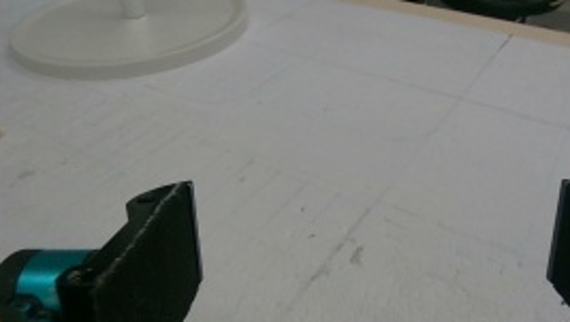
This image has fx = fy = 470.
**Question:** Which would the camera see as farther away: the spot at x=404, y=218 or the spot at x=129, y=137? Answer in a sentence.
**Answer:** Measured from the camera, the farther of the spot at x=404, y=218 and the spot at x=129, y=137 is the spot at x=129, y=137.

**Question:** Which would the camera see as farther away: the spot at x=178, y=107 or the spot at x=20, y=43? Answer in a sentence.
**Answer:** Measured from the camera, the farther of the spot at x=178, y=107 and the spot at x=20, y=43 is the spot at x=20, y=43.

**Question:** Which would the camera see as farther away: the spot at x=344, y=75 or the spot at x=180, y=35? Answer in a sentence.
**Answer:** Measured from the camera, the farther of the spot at x=344, y=75 and the spot at x=180, y=35 is the spot at x=180, y=35.

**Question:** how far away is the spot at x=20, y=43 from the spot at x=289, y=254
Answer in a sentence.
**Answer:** The Euclidean distance from the spot at x=289, y=254 to the spot at x=20, y=43 measures 33.2 centimetres.

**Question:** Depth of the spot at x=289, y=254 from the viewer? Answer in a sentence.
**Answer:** The camera sees the spot at x=289, y=254 at a depth of 21.4 centimetres.

